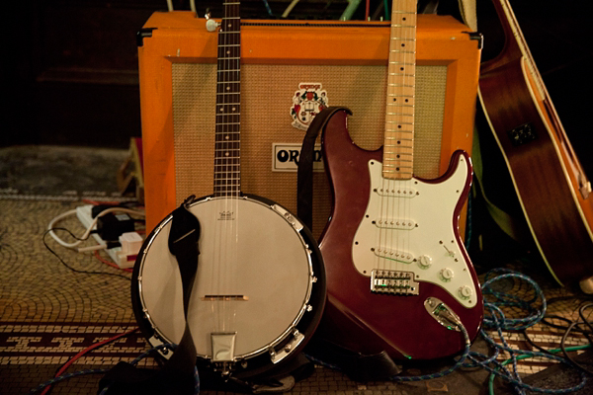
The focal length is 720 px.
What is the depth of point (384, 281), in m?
1.228
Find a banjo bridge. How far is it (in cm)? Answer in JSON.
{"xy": [224, 297], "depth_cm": 114.9}
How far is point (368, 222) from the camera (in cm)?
124.2
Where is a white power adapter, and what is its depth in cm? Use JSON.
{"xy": [128, 249], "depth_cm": 154.5}
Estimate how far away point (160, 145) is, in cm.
135.4
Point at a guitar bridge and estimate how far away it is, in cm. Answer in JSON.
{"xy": [393, 282], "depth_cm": 122.8}
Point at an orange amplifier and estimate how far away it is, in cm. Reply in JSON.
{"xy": [290, 89], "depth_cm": 135.0}
